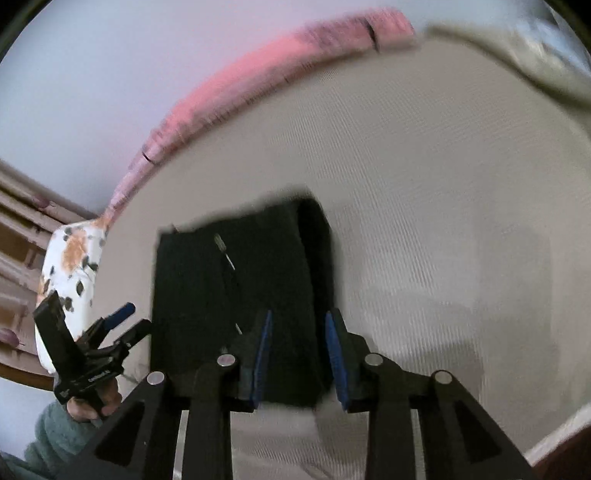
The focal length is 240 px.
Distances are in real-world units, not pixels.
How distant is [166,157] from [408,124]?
549mm

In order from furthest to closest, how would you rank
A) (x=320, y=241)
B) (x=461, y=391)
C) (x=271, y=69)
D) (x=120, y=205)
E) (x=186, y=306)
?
(x=120, y=205) → (x=271, y=69) → (x=186, y=306) → (x=320, y=241) → (x=461, y=391)

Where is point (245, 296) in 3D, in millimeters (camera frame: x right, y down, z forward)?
(-45, 50, 205)

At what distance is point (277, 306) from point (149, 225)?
1.321 feet

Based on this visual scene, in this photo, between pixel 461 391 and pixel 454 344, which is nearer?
pixel 461 391

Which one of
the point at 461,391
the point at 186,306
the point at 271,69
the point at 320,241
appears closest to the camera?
the point at 461,391

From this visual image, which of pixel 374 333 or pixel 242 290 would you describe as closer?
pixel 374 333

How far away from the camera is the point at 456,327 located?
0.138 m

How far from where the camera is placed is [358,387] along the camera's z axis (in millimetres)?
66

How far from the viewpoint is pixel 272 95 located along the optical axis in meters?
0.398

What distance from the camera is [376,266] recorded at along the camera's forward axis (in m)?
0.190

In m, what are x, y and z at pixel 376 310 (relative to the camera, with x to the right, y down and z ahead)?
(0.065, 0.055, 0.175)

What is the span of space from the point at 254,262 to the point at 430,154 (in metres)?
0.205

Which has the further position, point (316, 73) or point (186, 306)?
point (316, 73)

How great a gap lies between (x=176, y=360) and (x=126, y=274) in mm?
316

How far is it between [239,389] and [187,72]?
2.315 feet

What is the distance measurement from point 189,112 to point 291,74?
223mm

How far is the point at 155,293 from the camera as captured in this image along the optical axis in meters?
0.291

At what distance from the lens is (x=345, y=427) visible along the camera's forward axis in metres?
0.143

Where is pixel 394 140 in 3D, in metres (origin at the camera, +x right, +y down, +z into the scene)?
(0.109, -0.111, 0.230)

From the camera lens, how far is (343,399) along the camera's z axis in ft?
0.213

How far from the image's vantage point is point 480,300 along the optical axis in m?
0.135

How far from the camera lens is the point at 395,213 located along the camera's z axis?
0.654 feet
